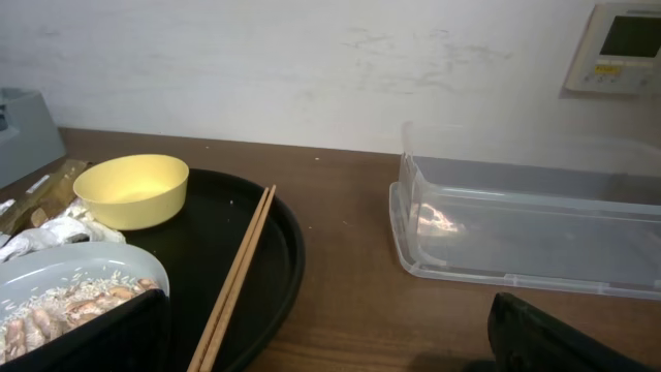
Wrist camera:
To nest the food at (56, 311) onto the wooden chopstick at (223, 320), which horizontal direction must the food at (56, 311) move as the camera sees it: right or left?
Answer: right
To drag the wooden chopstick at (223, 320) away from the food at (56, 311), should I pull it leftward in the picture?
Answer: no
